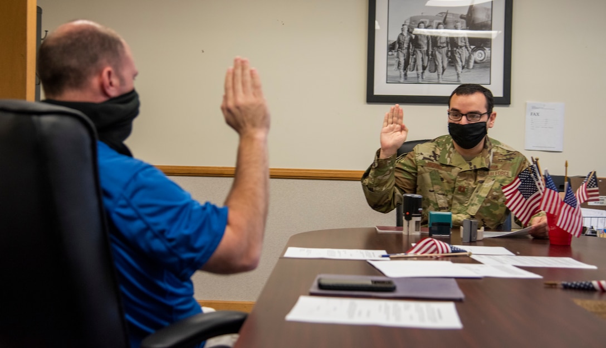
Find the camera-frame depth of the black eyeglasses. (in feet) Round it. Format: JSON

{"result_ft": 9}

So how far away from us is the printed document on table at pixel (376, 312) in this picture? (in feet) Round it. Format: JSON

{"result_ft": 4}

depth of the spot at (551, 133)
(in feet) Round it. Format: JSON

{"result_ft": 11}

